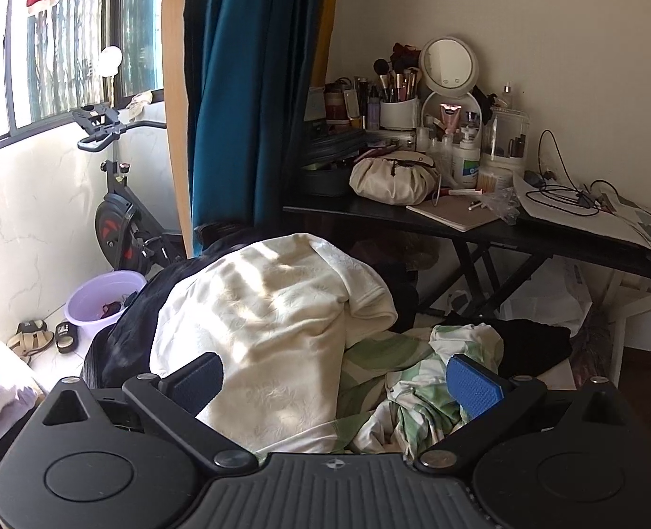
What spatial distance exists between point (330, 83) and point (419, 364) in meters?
1.000

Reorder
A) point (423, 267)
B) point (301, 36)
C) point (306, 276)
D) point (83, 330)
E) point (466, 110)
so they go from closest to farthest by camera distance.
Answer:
1. point (306, 276)
2. point (301, 36)
3. point (466, 110)
4. point (423, 267)
5. point (83, 330)

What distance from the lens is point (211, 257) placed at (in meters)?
0.689

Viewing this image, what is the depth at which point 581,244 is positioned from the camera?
2.196ft

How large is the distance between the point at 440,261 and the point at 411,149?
0.502 metres

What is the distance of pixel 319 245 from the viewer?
0.666 meters

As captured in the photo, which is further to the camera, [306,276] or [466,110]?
[466,110]

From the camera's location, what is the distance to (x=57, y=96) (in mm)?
1455

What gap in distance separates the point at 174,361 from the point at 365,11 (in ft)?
4.121

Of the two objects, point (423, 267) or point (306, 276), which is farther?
point (423, 267)

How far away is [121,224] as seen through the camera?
1537mm

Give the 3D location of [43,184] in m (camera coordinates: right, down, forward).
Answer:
(-1.523, -0.435, 1.412)

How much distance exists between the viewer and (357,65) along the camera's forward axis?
1.149m

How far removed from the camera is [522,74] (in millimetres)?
939

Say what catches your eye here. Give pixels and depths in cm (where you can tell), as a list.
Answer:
- round mirror [449,70]
- teal curtain [248,102]: 69.9 cm
- cream garment [276,339]: 49.0 cm
- lilac basin [100,299]: 158.7 cm
- exercise bike [119,216]: 152.1 cm

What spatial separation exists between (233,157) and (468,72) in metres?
0.778

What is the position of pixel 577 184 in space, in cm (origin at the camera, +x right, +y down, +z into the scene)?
(91.4, -29.5, 101.7)

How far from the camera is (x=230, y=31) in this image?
589 mm
